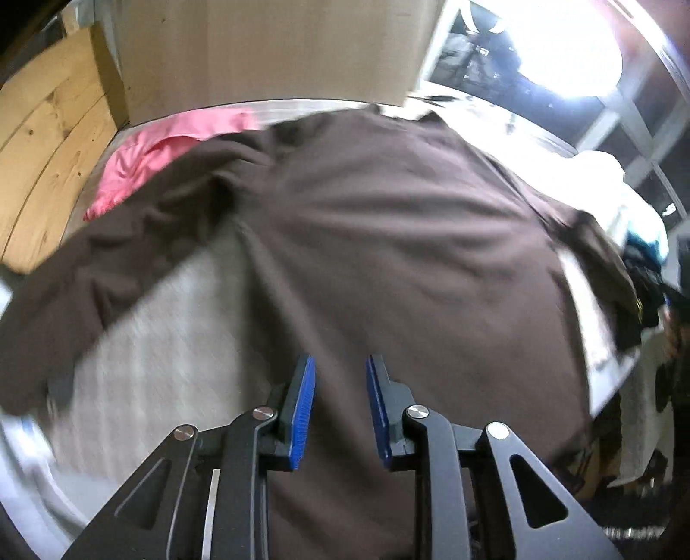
(1) What's the z-distance of the brown long-sleeved shirt @ <388, 241> from the camera?
Solution: 24.5 cm
(2) Distance of the surface at <306, 68> relative to the brown long-sleeved shirt @ <388, 241>?
Solution: 37.2 cm
(3) How far is the surface at <255, 335> from me, looking through this camera?
Solution: 19.8 cm
(4) Which of the pink garment @ <173, 155> and the surface at <306, 68> is the camera farther from?
Solution: The surface at <306, 68>
(5) Where along the depth axis is the surface at <222, 267>, counting from the camera?
Solution: 21.6 cm
(6) Say how far the surface at <567, 341> is from the pink garment @ <173, 155>.
Solution: 55.1 cm
